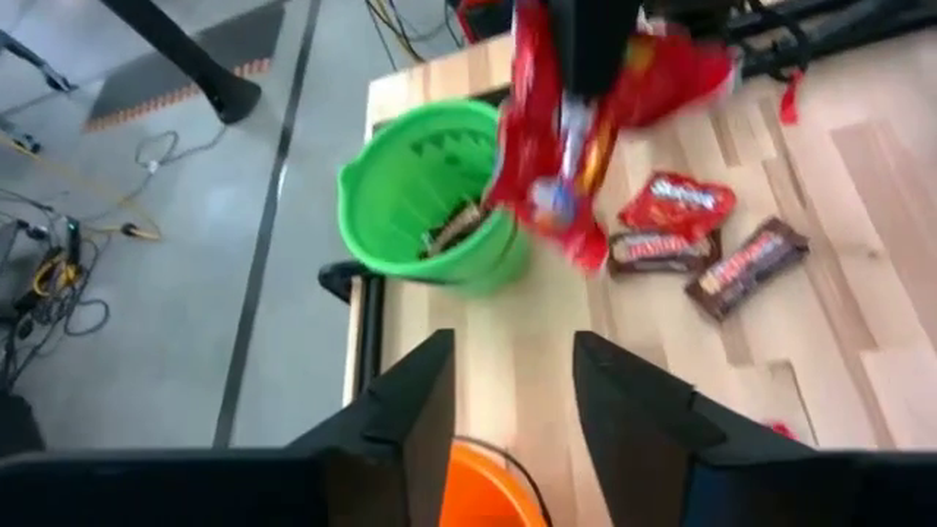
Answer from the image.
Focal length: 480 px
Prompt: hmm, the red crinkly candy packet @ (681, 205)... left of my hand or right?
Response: Right.

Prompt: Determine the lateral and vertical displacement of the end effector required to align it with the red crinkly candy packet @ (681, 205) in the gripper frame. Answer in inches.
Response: Right: 7.0 inches, then down: 1.5 inches.

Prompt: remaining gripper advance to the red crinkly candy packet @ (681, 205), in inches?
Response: 12.8 inches.

